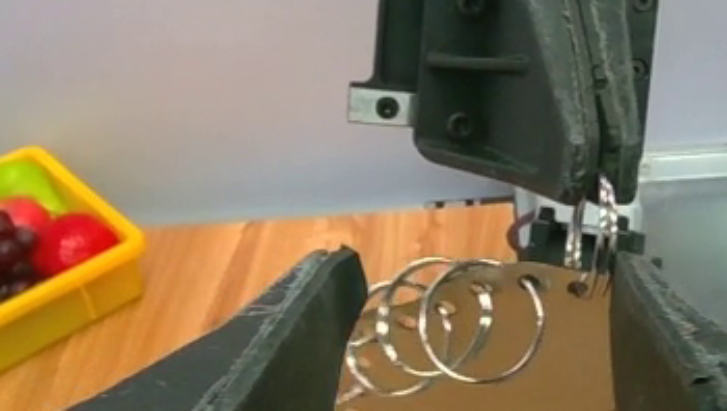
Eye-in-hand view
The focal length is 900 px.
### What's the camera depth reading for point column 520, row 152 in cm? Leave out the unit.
19.5

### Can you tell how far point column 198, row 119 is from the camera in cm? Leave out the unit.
91.9

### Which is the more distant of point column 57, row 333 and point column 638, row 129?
point column 57, row 333

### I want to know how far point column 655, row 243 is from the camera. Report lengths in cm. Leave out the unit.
77.1

